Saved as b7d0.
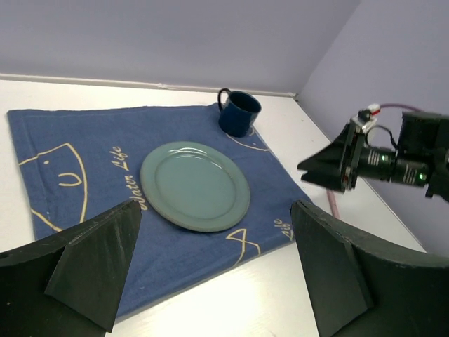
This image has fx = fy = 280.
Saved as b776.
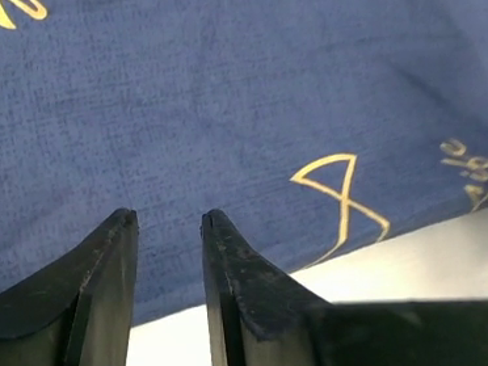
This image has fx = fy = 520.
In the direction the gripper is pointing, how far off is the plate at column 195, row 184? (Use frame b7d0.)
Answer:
24.2 cm
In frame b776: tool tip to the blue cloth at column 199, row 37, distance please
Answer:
14.4 cm
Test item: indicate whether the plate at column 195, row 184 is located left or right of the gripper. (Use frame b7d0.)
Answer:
left
